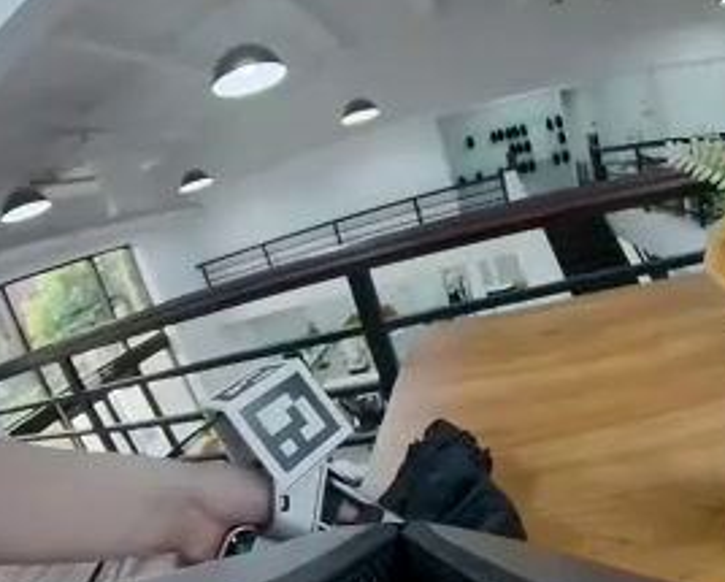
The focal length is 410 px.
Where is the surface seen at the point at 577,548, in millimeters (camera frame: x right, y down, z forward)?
(197, 242, 308)

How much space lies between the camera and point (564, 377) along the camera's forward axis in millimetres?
574

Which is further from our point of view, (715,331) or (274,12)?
(274,12)

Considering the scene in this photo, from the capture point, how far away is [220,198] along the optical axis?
772.8 cm

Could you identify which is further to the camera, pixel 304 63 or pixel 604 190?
pixel 304 63

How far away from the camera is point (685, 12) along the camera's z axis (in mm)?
4893

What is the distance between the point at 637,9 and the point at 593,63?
1.227 metres

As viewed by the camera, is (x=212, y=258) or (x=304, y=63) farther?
(x=212, y=258)

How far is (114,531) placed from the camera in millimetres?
205

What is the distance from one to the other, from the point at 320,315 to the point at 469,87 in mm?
4618

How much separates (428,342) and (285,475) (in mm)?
662

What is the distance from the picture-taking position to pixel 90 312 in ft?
22.225

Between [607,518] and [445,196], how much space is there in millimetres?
7081

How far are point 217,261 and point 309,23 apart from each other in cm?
481.7

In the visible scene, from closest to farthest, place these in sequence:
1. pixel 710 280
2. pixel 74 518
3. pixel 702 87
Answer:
1. pixel 74 518
2. pixel 710 280
3. pixel 702 87

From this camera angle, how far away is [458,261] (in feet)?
21.699

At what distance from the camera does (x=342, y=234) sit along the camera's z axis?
24.885 ft

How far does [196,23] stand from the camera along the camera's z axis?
400.3cm

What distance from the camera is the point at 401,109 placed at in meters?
6.572

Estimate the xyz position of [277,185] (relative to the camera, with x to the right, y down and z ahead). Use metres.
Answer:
(-1.578, -1.933, 7.455)

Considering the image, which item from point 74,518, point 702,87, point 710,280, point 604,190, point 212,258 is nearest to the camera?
point 74,518

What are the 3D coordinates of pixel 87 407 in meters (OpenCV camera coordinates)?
(-1.330, 0.534, 1.773)

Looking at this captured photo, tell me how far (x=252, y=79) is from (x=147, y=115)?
12.031 feet
